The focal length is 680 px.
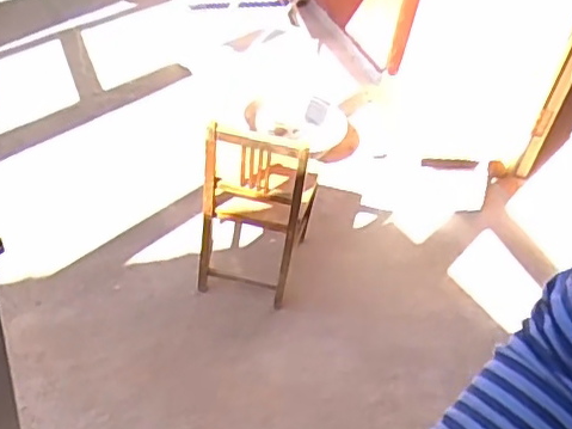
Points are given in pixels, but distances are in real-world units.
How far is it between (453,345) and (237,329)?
518 millimetres

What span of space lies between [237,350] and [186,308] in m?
0.159

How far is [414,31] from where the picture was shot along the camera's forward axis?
221.2cm

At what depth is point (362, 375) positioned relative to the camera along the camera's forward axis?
1.531 metres

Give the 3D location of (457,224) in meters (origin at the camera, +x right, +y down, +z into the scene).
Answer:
(0.502, 0.028, 2.021)

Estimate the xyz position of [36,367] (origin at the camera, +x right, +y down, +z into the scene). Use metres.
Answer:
(-0.540, 0.331, 1.456)

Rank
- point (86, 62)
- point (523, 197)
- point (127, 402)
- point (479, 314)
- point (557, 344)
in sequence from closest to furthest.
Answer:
point (557, 344)
point (127, 402)
point (479, 314)
point (523, 197)
point (86, 62)

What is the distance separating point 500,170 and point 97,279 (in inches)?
47.82

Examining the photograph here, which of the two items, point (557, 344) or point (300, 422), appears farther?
point (300, 422)

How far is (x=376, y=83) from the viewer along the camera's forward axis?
8.608 feet

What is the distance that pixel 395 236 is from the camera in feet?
6.450

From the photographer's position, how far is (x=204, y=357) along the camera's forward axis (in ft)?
5.310

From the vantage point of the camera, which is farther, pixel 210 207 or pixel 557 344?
pixel 210 207

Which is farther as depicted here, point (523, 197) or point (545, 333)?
point (523, 197)

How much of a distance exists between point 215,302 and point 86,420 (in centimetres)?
41.4

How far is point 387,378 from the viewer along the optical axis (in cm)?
153.3

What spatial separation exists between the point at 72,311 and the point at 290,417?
1.916 ft

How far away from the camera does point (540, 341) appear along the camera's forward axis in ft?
1.317

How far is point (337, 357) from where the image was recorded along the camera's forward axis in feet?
5.148

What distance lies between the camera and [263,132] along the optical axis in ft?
7.587

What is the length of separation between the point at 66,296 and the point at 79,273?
0.087 meters

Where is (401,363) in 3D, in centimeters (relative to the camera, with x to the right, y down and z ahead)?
(26.3, 34.0, 156.8)

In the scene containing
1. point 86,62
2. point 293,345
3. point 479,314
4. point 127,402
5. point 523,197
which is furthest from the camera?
point 86,62
